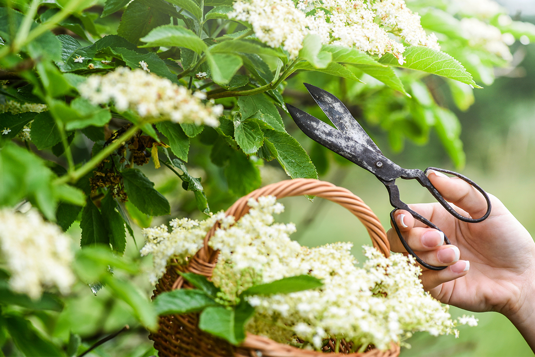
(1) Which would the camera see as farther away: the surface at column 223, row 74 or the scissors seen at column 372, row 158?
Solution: scissors seen at column 372, row 158
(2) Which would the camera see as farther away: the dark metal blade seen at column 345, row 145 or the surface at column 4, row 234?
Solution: dark metal blade seen at column 345, row 145
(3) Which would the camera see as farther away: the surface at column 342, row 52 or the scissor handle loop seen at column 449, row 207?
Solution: scissor handle loop seen at column 449, row 207
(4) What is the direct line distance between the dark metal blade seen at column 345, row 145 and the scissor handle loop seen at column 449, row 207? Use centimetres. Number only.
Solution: 10.7
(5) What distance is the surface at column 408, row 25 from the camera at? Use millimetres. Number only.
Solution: 309
